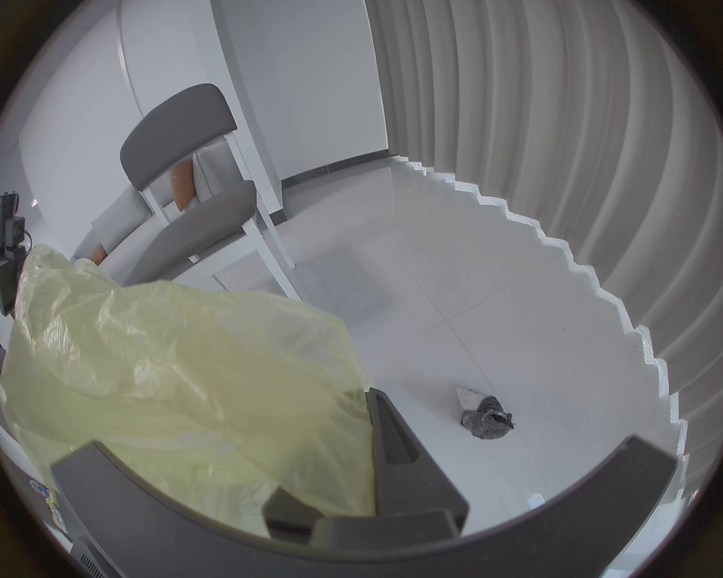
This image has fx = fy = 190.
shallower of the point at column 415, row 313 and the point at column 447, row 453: The point at column 447, row 453.
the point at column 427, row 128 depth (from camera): 1.149 meters.
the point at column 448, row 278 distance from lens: 0.695 meters.
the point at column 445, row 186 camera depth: 1.210 meters.
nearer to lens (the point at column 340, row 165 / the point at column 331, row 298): The point at column 331, row 298.
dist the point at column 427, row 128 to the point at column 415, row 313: 1.411 meters.
